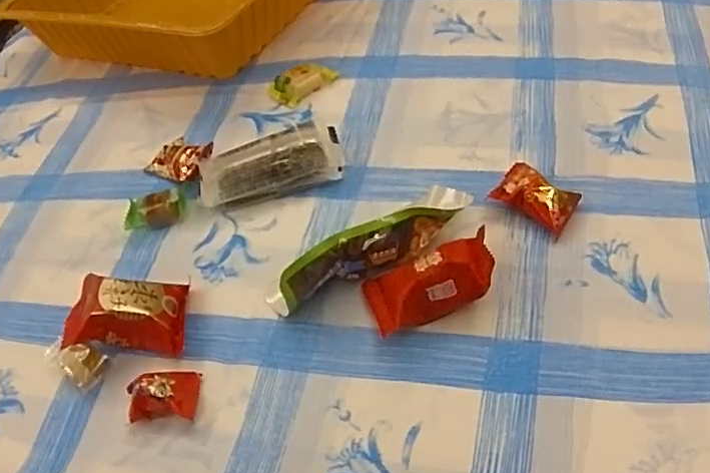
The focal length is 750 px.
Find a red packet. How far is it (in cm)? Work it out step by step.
Location: (429, 283)
Edges: (369, 312), (493, 258)
Size in the image = √((493 - 369)² + (312 - 258)²) = 135 px
True size ≈ 6.6 cm
Depth = focal length × true size / size in the image = 750 × 6.6 / 135 = 36.7 cm
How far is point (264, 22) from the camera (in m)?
0.535
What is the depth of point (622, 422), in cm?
30.3
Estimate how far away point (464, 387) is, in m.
0.336
